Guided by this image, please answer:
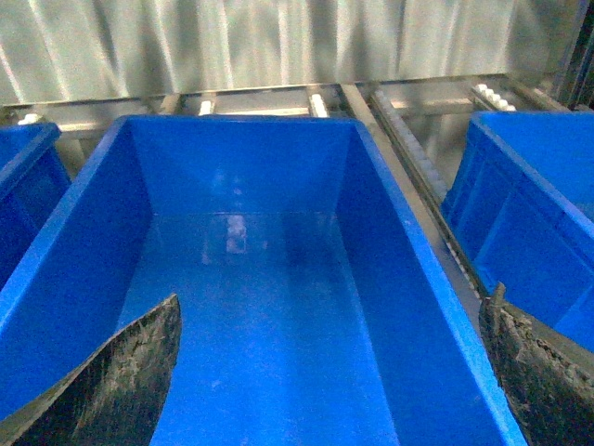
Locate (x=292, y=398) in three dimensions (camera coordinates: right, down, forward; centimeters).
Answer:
(-0.5, 18.4, 39.6)

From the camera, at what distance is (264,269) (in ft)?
1.797

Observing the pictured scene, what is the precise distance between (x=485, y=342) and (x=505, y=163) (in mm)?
424

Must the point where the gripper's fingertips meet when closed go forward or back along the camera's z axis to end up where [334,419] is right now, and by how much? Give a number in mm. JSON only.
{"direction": "forward", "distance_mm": 280}

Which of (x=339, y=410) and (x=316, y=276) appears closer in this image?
(x=339, y=410)

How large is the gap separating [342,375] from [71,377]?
1.268ft

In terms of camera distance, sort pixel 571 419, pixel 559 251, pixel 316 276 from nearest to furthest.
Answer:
pixel 571 419, pixel 559 251, pixel 316 276

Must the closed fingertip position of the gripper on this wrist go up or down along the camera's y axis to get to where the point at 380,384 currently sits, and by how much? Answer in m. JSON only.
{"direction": "down", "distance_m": 0.152}

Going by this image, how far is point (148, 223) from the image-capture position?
0.602 meters

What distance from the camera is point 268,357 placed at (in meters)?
0.433

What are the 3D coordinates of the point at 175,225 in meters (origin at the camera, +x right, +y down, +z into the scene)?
(-0.201, -0.004, 0.611)

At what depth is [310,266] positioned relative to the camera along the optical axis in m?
0.556

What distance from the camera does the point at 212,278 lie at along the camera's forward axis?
53.0 centimetres

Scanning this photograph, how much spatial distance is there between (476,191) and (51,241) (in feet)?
1.681

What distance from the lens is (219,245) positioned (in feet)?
1.910

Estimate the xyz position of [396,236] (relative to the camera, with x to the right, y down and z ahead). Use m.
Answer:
(0.106, 0.010, 0.393)

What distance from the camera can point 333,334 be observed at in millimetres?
461

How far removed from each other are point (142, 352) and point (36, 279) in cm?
28.1

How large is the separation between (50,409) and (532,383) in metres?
0.096

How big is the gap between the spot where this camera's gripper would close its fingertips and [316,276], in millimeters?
443

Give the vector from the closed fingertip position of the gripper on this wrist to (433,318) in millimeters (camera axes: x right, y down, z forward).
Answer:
(105, 52, 204)

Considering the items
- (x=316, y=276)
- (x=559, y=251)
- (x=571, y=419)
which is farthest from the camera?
(x=316, y=276)

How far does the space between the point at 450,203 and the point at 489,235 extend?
4.50 inches

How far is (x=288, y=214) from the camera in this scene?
2.139ft

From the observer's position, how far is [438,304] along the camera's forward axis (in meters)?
0.295

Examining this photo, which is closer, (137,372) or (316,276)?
(137,372)

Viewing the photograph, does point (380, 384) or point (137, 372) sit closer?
point (137, 372)
